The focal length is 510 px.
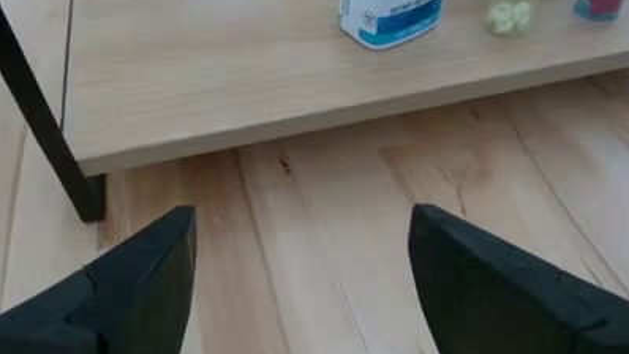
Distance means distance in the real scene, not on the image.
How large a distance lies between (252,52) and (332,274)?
0.404 ft

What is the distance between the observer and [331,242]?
25.2 centimetres

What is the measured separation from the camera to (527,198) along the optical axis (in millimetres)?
272

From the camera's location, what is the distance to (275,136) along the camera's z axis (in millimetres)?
246

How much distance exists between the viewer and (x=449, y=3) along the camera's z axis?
1.003ft

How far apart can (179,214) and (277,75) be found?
0.566 feet

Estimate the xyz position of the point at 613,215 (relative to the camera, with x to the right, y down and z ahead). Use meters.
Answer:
(0.144, 0.018, 0.265)

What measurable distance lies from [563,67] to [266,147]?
0.526ft

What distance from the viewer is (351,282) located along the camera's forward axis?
0.783 feet

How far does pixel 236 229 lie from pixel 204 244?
17mm

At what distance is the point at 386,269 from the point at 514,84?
116 millimetres

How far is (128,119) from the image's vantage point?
0.784 feet

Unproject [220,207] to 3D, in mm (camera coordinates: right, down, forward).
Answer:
(-49, 16, 263)

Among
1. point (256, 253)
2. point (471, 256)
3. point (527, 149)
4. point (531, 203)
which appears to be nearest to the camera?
point (471, 256)

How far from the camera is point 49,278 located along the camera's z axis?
0.767 feet

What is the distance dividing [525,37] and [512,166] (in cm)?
7.1

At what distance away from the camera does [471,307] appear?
0.08 meters

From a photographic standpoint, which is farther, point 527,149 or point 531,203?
point 527,149

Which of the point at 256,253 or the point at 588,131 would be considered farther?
the point at 588,131

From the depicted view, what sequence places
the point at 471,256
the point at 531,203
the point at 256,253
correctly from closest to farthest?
the point at 471,256, the point at 256,253, the point at 531,203

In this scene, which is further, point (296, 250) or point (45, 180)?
point (45, 180)

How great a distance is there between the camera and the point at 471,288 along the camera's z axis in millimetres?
84

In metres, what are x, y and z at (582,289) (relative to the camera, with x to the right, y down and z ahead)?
(0.035, 0.015, 0.073)
